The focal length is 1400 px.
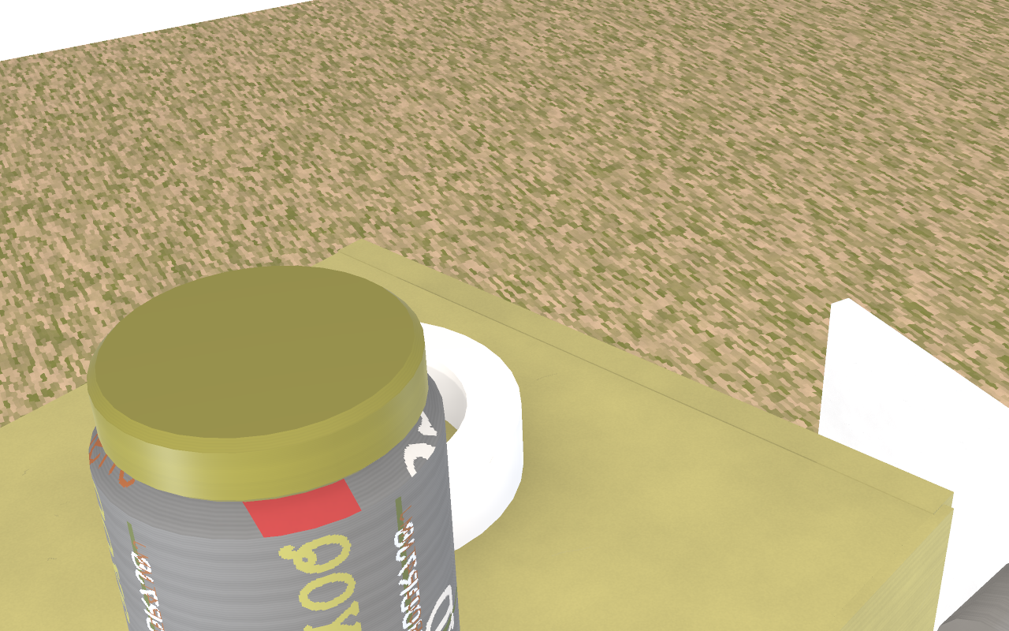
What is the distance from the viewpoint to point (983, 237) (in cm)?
354.6

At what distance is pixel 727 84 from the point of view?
14.603ft

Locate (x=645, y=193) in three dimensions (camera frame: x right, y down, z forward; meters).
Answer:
(0.386, -0.332, 3.824)

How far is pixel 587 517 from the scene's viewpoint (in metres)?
0.447

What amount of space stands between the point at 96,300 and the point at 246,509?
3313 millimetres

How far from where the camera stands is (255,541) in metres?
0.265

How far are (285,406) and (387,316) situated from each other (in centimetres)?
3.6

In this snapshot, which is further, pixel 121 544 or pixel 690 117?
pixel 690 117

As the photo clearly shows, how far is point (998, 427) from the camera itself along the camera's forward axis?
112.1cm

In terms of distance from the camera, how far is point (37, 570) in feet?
1.426

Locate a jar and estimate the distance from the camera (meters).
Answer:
(273, 458), 0.259 meters

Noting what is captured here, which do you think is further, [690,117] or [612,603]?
[690,117]

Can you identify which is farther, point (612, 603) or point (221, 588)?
point (612, 603)

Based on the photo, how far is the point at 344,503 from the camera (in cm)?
26.9

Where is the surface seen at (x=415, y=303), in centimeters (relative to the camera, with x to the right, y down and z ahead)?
(-3.6, -0.5, 56.4)

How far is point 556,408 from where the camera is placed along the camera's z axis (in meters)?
0.498

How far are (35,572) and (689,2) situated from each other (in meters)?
4.908

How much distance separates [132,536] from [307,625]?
0.039m
